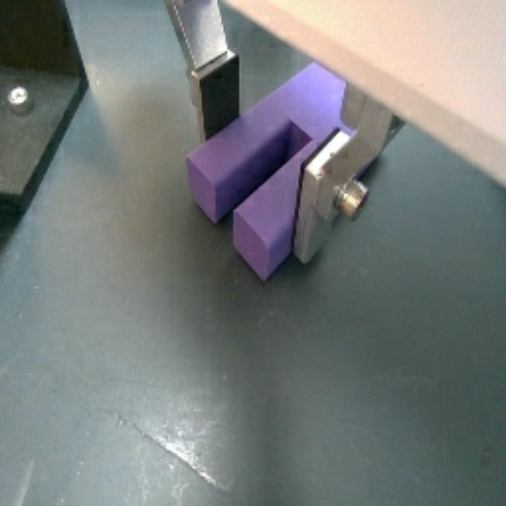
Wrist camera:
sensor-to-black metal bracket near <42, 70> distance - 180 millimetres.
